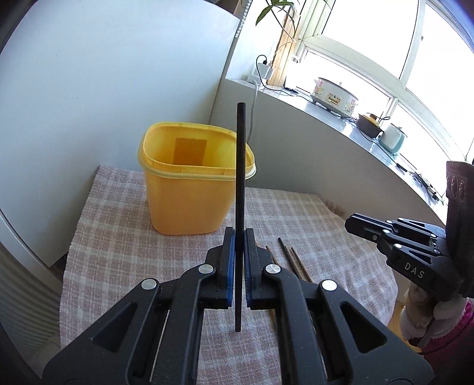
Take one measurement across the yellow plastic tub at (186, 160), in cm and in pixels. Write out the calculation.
Real size ~ 16.7 cm
Opposite edges: (185, 234), (187, 122)
Size in the image = sqrt((187 - 185)**2 + (234 - 122)**2) = 112 px
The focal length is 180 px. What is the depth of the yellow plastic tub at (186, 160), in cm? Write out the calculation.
Distance from the camera = focal length * real size / size in the image = 180 * 16.7 / 112 = 26.8 cm
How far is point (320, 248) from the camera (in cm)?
33.5
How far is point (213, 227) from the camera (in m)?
0.280
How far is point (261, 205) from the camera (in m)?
0.382
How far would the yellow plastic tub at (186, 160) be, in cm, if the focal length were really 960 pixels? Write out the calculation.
Distance from the camera = focal length * real size / size in the image = 960 * 16.7 / 112 = 143.1 cm
